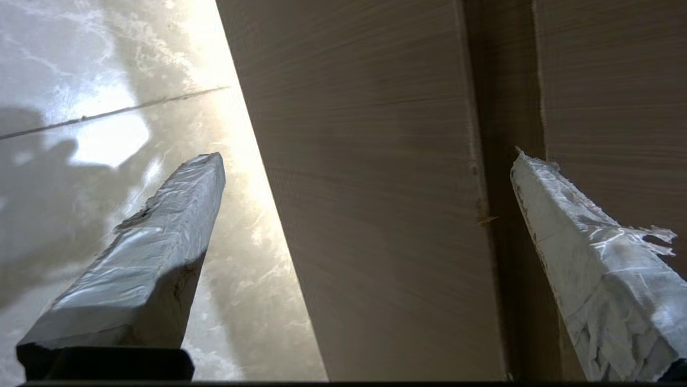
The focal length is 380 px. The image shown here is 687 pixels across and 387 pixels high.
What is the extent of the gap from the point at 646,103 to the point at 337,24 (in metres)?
0.170

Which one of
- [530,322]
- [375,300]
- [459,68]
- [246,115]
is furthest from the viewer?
[246,115]

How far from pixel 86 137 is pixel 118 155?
0.044m

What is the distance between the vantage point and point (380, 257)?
29.5 centimetres

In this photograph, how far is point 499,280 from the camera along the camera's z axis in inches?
8.24

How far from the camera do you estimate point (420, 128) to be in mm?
212

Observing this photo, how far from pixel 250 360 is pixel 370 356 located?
1.248 feet

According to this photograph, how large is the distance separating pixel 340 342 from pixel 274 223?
0.973ft

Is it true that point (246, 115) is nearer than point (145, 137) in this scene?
No

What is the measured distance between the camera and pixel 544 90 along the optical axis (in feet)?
0.497

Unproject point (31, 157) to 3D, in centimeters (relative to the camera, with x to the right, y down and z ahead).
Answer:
(-39.0, -4.5, 46.2)

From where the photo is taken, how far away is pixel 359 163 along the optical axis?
0.271m

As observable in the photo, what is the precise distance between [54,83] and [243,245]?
345mm

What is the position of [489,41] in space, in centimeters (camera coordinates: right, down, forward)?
(6.4, -6.6, 16.4)

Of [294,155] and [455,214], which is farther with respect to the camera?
[294,155]

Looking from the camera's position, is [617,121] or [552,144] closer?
[617,121]

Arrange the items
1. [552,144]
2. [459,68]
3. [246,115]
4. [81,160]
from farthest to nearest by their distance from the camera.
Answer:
[246,115] → [81,160] → [459,68] → [552,144]

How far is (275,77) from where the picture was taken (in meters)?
0.323

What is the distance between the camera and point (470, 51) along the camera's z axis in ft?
0.565

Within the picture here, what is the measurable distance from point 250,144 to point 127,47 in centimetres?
21.9

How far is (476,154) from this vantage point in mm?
188

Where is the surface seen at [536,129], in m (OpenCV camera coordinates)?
(0.083, -0.028, 0.162)

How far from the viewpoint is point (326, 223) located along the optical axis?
1.137ft
